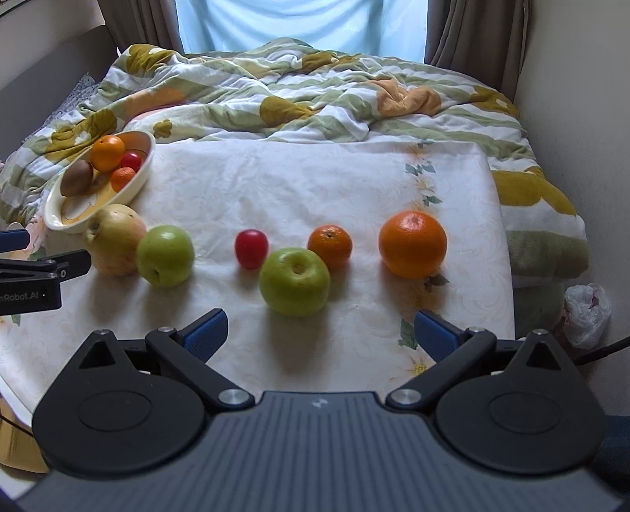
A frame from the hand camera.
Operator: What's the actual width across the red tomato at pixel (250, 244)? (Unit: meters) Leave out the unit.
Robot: 0.028
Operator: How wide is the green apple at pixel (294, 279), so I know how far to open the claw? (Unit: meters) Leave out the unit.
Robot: 0.048
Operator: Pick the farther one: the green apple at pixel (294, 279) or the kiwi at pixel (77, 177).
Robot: kiwi
